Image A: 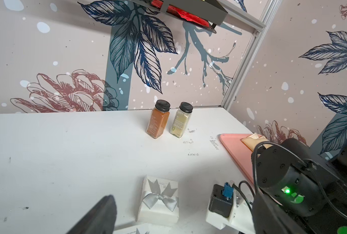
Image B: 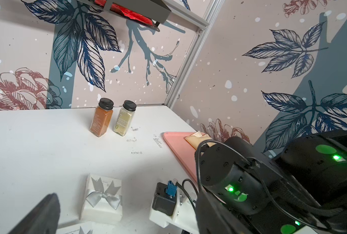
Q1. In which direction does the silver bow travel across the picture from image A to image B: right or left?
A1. left

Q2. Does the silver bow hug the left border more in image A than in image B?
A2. no

